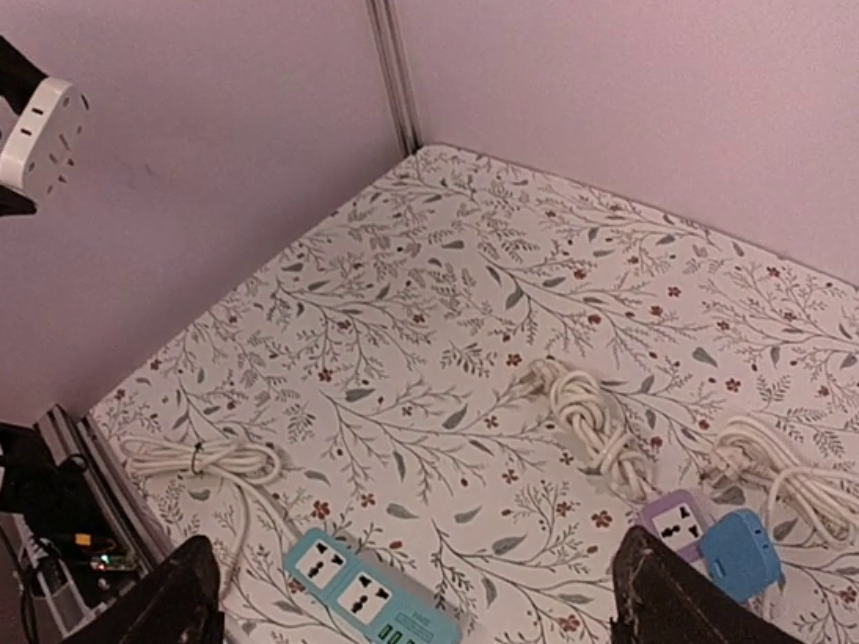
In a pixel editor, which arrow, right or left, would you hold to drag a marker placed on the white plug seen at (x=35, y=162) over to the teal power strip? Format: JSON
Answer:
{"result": "right"}
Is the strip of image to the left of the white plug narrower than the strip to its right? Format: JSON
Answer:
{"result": "yes"}
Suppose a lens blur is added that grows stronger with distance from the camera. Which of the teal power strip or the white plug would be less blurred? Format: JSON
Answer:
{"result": "the white plug"}
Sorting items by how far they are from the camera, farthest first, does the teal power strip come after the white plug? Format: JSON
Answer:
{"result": "no"}
